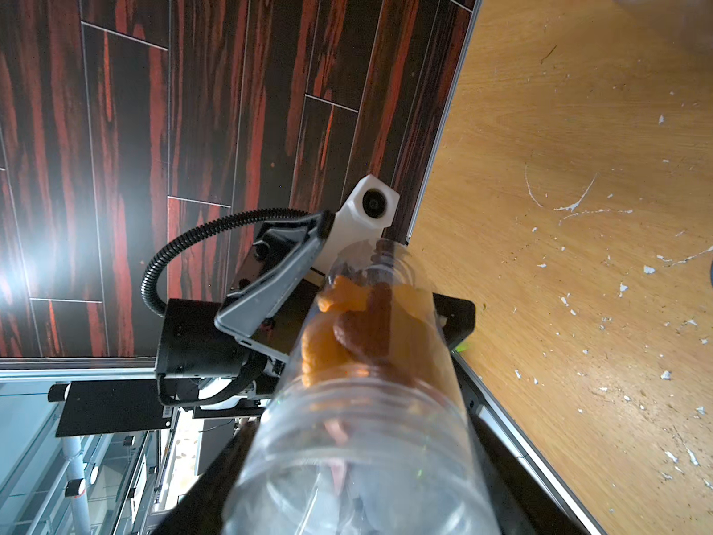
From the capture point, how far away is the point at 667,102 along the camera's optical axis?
27.2cm

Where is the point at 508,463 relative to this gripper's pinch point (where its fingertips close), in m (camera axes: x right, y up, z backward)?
(0.038, 0.003, 0.019)

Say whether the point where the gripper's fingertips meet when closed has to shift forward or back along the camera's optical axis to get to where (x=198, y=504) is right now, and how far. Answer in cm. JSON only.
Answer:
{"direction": "back", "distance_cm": 2.8}

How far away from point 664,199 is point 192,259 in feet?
2.375

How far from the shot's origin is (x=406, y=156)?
676 millimetres

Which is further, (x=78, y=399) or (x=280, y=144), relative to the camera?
(x=78, y=399)

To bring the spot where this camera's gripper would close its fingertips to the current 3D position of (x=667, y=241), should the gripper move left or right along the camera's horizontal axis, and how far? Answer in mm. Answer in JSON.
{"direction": "right", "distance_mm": 274}

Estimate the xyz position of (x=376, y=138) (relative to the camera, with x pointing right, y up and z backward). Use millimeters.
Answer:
(44, 259, -643)

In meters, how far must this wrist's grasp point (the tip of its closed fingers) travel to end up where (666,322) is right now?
0.316

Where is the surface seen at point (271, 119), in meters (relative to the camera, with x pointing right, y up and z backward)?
(-0.164, 0.267, -0.574)

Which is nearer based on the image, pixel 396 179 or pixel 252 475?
pixel 252 475

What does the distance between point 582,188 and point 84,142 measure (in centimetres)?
74.9

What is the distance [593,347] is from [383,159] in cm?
50.0

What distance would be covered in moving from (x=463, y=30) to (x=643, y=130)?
18.04 inches

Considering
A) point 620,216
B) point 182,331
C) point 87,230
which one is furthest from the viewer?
point 87,230

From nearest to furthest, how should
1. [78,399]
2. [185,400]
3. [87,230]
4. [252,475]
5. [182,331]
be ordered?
1. [252,475]
2. [182,331]
3. [185,400]
4. [87,230]
5. [78,399]

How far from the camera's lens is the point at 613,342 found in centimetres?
29.6

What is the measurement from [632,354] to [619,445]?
0.270 ft

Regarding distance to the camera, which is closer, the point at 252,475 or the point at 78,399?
the point at 252,475

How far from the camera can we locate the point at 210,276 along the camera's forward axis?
657mm

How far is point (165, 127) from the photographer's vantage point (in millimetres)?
531

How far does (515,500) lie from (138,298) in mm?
755

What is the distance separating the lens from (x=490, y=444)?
83 millimetres

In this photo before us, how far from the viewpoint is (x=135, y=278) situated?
61.7 cm

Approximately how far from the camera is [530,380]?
37.5cm

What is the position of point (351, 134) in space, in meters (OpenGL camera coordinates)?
(-0.011, 0.260, -0.625)

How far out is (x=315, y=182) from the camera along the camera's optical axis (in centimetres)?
64.3
